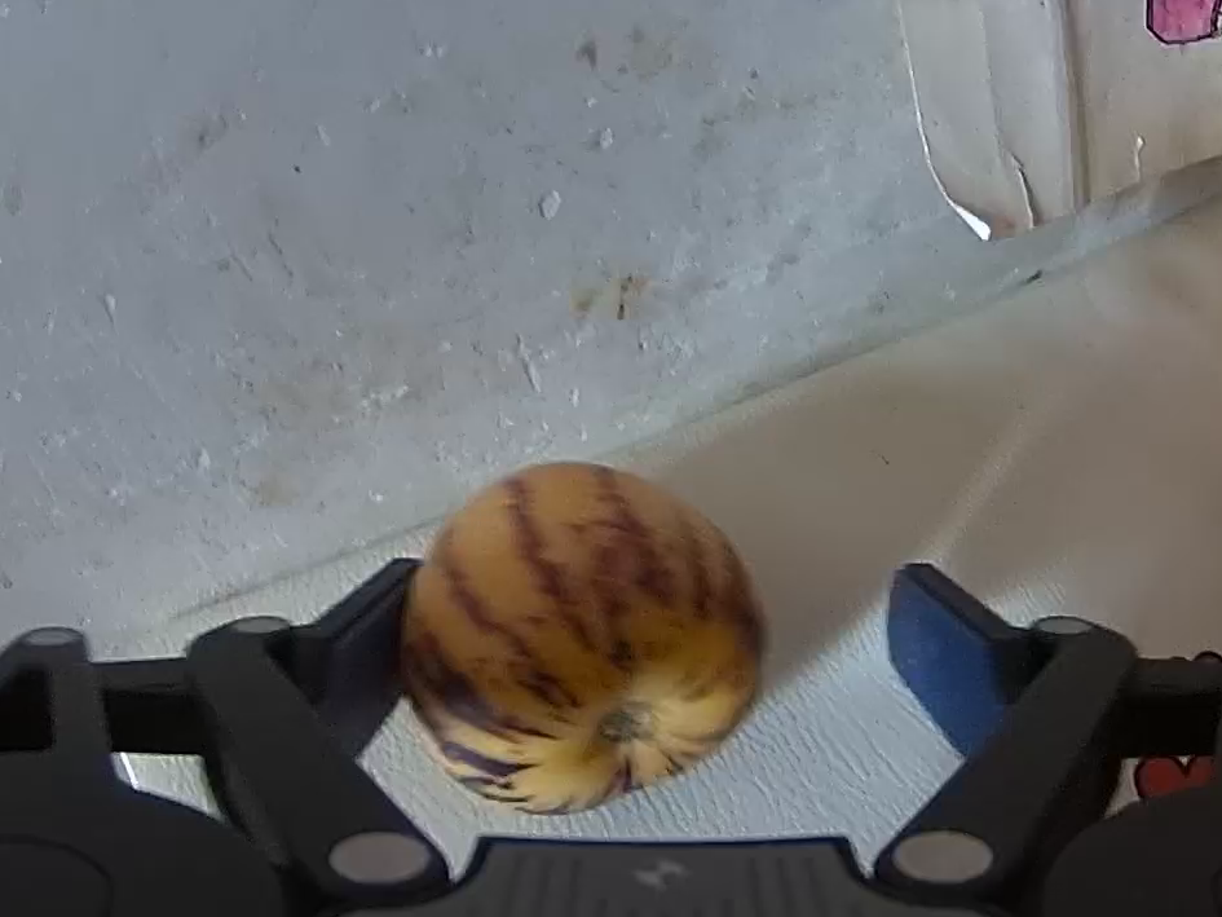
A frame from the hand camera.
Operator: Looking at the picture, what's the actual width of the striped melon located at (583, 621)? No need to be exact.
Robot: Around 5 centimeters
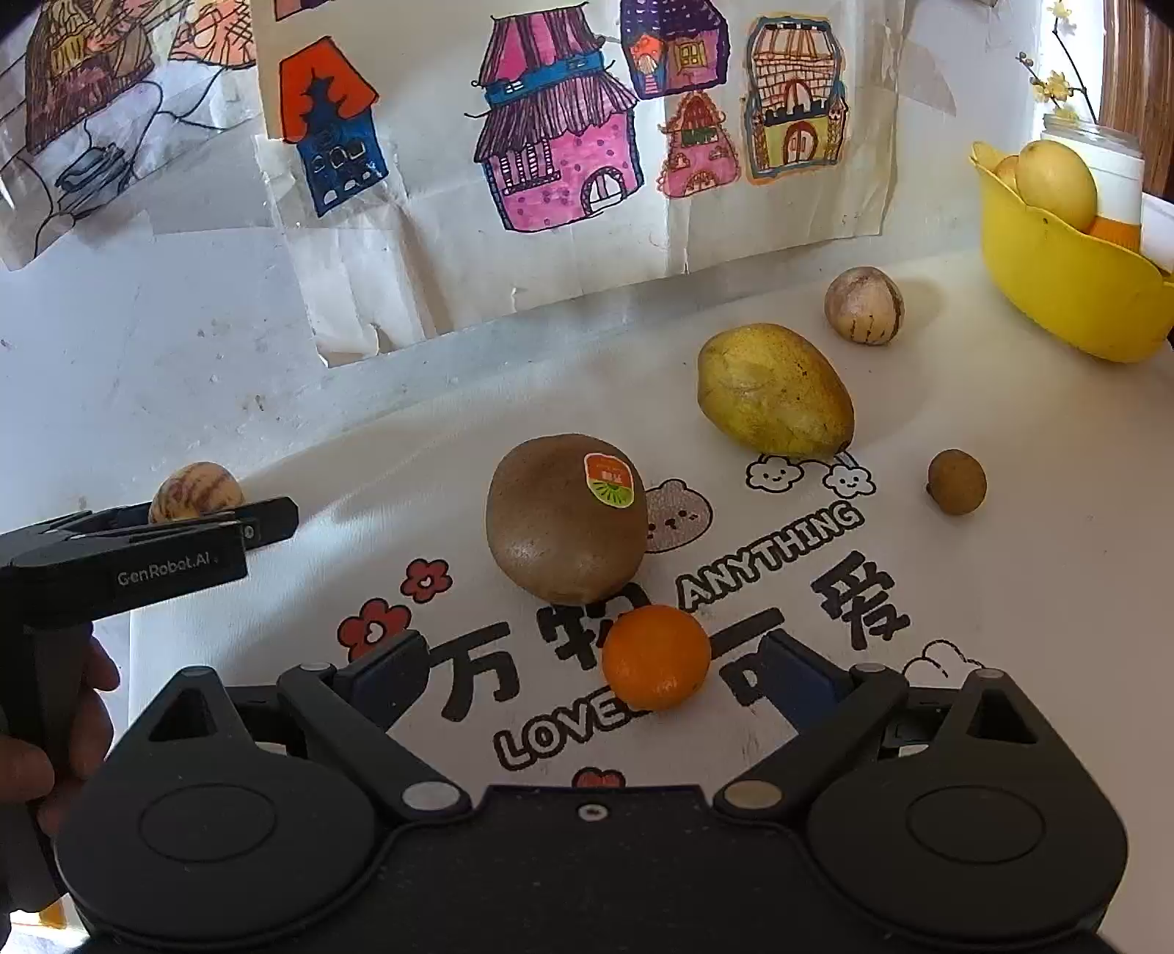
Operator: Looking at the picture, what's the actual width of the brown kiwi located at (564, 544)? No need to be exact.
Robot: Around 5 centimeters
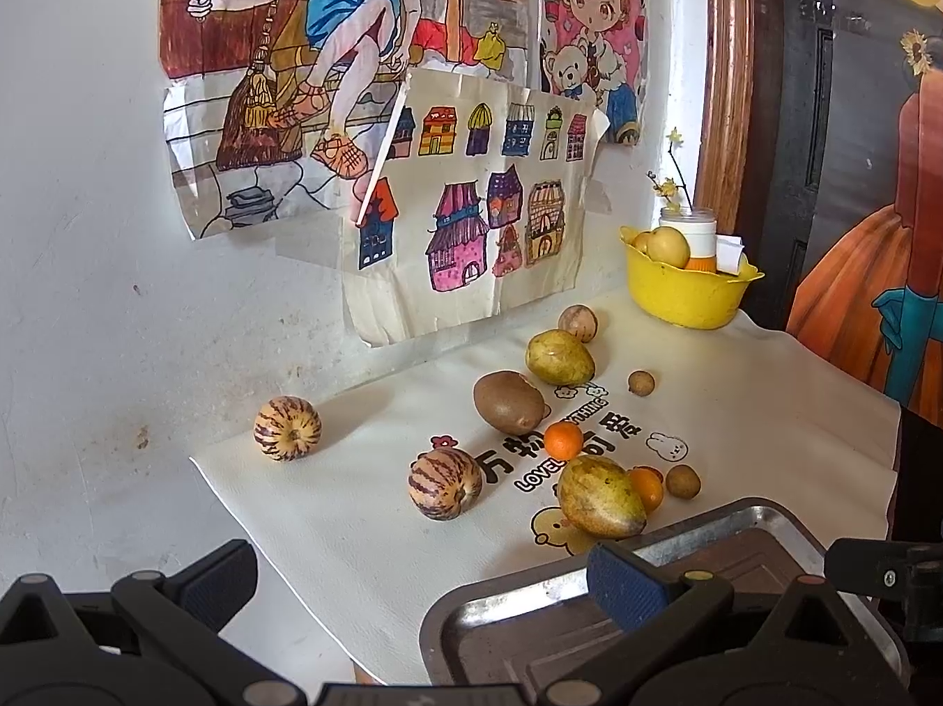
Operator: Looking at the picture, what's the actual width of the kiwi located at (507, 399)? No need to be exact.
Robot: Around 6 centimeters
